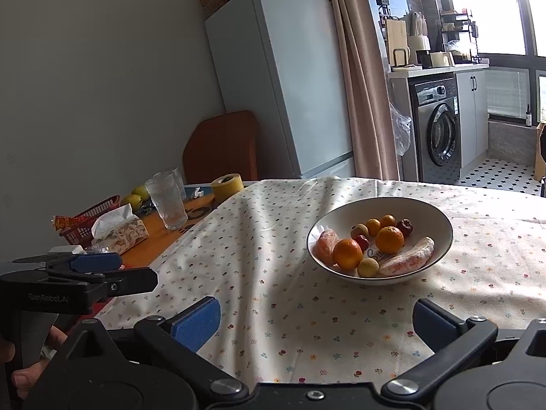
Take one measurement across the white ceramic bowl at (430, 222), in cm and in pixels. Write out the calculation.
Real size: about 20.2 cm
Edge pixels: (307, 241), (452, 241)
Apparent size = 452 - 307 = 145 px
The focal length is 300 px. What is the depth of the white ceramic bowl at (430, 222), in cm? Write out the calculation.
Distance = focal length * real size / apparent size = 300 * 20.2 / 145 = 41.8 cm
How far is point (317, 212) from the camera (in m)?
0.581
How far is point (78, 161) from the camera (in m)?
1.033
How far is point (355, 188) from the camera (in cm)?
64.4
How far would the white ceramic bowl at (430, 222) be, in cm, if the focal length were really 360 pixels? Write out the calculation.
Distance = focal length * real size / apparent size = 360 * 20.2 / 145 = 50.2 cm
